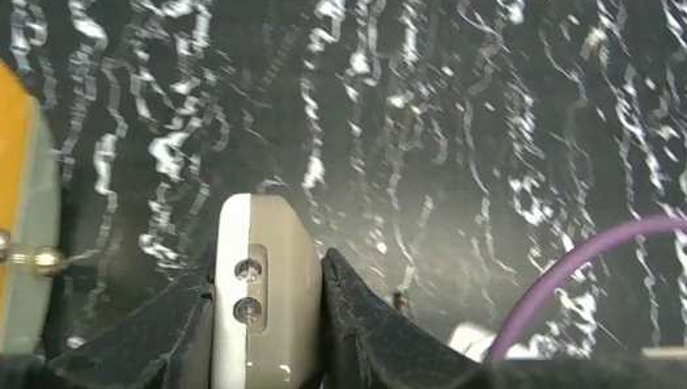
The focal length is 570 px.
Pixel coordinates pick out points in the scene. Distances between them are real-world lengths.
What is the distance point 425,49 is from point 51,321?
15.60 inches

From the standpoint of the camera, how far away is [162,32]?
494 mm

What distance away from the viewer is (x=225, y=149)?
47.7 cm

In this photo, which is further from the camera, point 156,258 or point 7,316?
point 156,258

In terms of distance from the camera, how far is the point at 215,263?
123 millimetres

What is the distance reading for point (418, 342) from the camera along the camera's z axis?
8.7 centimetres

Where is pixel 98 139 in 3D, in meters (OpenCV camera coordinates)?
(-0.209, -0.047, 0.464)

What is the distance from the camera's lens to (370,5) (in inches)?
20.79

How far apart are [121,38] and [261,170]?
0.176 metres

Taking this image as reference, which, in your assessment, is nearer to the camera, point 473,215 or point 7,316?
point 7,316

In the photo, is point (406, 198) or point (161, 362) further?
point (406, 198)

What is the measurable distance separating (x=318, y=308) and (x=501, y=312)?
392mm

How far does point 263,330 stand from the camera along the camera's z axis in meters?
0.105

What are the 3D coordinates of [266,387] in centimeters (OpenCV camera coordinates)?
(-1.4, 3.5, 10.1)

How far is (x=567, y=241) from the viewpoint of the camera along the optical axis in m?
0.501

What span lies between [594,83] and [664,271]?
175 mm

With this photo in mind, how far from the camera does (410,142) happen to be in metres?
0.502

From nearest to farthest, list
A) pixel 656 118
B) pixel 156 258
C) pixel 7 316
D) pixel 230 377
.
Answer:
pixel 230 377
pixel 7 316
pixel 156 258
pixel 656 118

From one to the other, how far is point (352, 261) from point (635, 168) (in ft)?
0.874

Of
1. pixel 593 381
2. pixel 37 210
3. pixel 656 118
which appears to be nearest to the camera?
pixel 593 381

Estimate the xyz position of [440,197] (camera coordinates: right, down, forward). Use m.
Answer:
(0.081, 0.002, 0.494)

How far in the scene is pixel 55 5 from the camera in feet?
1.594

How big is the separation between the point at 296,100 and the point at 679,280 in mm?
359
